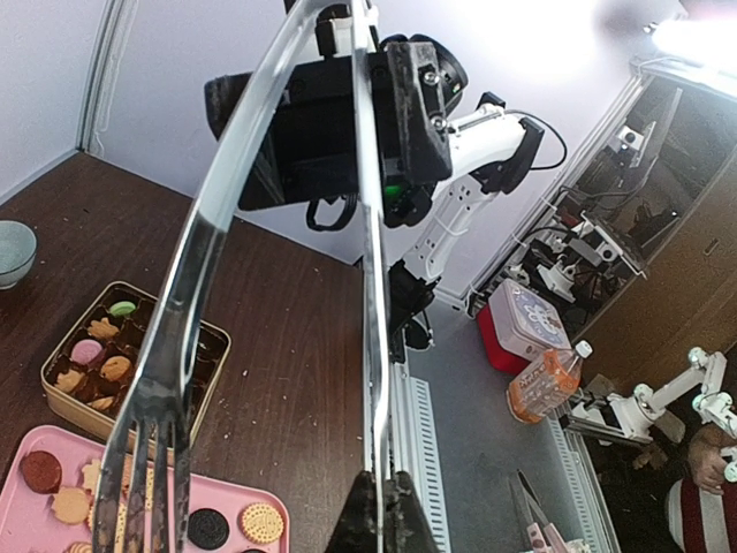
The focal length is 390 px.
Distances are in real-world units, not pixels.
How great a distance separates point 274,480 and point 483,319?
2.092 ft

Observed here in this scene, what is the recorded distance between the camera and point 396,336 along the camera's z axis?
710 mm

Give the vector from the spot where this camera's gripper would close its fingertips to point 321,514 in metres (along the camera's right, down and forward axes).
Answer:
(-0.069, 0.216, 0.313)

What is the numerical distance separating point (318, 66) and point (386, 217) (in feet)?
0.54

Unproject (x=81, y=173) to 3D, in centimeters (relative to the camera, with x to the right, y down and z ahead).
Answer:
(-59.3, -22.9, 59.4)

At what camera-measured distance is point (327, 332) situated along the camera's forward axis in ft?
2.14

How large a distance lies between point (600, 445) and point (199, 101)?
3.990ft

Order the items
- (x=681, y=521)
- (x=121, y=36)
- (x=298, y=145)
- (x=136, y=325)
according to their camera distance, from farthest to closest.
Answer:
(x=681, y=521) → (x=121, y=36) → (x=136, y=325) → (x=298, y=145)

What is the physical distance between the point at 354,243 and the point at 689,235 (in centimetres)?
267.8

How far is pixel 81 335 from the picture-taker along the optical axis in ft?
1.17

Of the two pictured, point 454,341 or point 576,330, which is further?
point 576,330

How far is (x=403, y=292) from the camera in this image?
65.6 centimetres

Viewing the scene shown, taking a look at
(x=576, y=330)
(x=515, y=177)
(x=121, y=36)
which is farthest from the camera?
(x=576, y=330)

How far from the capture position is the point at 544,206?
0.82 metres

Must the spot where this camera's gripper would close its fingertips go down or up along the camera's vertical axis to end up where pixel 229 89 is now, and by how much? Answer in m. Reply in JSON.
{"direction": "up", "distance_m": 0.121}

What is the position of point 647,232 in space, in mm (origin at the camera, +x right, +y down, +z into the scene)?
(2310, -482, 2762)

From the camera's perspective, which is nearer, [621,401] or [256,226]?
[256,226]

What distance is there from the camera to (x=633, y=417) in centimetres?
87.5

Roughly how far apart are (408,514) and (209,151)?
0.83 m

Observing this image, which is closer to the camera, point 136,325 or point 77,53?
point 136,325

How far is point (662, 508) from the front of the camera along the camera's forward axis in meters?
0.74

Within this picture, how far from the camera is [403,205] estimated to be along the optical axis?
31.1 cm

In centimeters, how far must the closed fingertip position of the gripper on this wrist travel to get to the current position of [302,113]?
16.4

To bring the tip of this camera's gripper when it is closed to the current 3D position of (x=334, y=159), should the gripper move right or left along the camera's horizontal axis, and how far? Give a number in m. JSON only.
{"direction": "left", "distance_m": 0.022}

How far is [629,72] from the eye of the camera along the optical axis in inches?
24.61

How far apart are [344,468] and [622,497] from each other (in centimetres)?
81.5

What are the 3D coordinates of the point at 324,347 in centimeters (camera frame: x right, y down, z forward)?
(-8.8, 9.6, 62.0)
